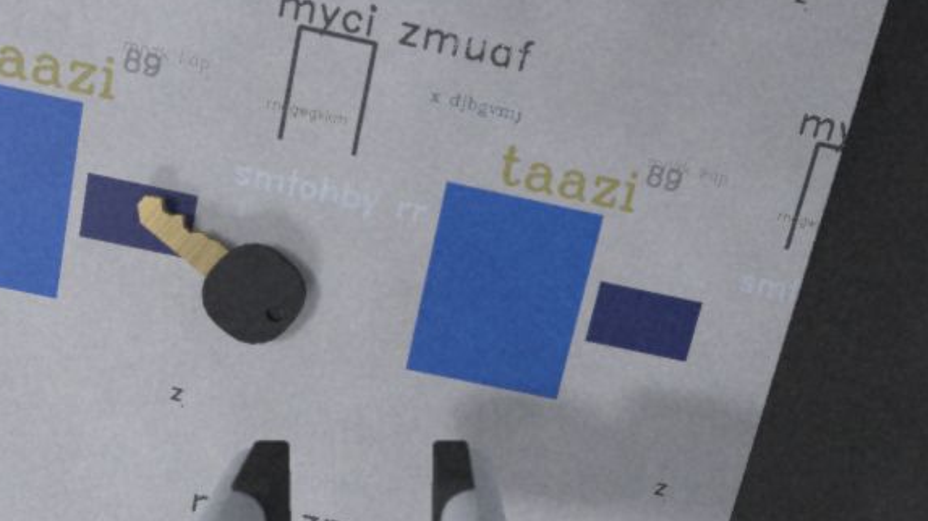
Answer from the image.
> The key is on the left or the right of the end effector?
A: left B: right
A
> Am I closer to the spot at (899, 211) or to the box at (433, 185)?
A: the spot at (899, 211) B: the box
B
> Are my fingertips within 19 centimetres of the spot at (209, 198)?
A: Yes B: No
A
